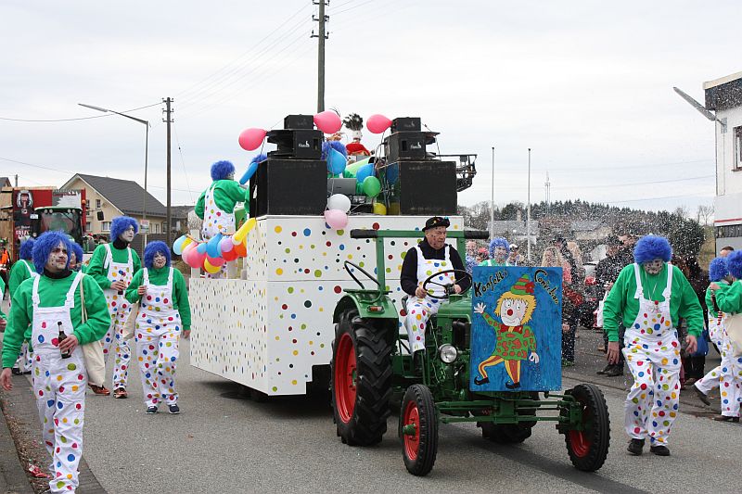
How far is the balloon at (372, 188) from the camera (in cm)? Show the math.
Edges: (371, 176), (371, 198)
True size ≈ 26.4 cm
Apparent size = 198 - 176 = 22 px
Focal length ≈ 970 px
Depth = focal length × true size / apparent size = 970 × 26.4 / 22 = 1164.0 cm
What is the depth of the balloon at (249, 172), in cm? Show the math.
Edges: (256, 162), (241, 184)
True size ≈ 33.4 cm
Apparent size = √((256 - 241)² + (184 - 162)²) = 27 px
Depth = focal length × true size / apparent size = 970 × 33.4 / 27 = 1199.9 cm
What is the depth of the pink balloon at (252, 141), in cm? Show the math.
Edges: (238, 139), (264, 139)
True size ≈ 31.2 cm
Apparent size = 264 - 238 = 26 px
Depth = focal length × true size / apparent size = 970 × 31.2 / 26 = 1164.0 cm
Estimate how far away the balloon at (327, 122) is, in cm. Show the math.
Edges: (314, 122), (342, 122)
True size ≈ 32.8 cm
Apparent size = 342 - 314 = 28 px
Depth = focal length × true size / apparent size = 970 × 32.8 / 28 = 1136.3 cm
